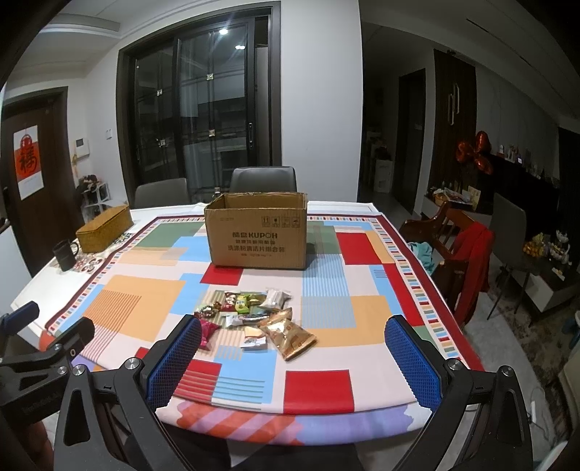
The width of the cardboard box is 227 millimeters.
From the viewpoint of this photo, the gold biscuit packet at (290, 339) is 332 millimeters away.
